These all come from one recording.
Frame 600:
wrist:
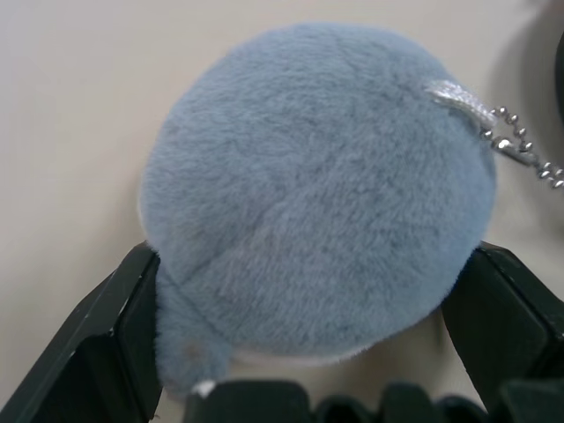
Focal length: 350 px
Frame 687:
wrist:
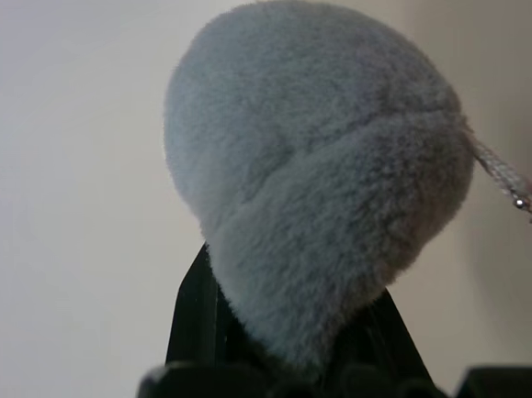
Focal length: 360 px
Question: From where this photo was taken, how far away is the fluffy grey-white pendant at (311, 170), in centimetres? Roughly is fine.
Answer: 6 centimeters

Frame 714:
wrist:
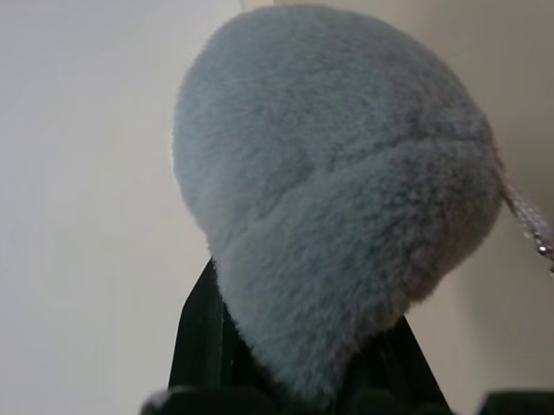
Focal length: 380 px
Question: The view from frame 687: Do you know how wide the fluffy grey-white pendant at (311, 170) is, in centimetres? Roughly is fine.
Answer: 6 centimeters

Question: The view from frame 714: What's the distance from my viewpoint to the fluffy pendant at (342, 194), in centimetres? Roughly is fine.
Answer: 6 centimeters

